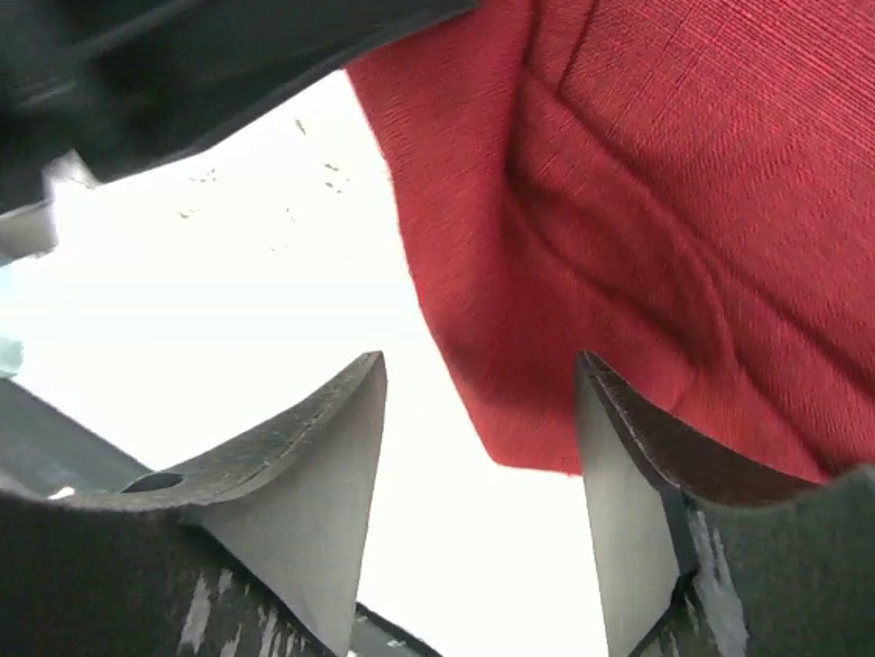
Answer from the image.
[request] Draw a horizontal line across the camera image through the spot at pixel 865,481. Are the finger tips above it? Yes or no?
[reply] Yes
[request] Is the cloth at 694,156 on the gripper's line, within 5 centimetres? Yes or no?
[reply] No
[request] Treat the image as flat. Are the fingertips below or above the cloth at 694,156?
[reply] Below
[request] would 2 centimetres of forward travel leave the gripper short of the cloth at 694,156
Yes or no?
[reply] Yes
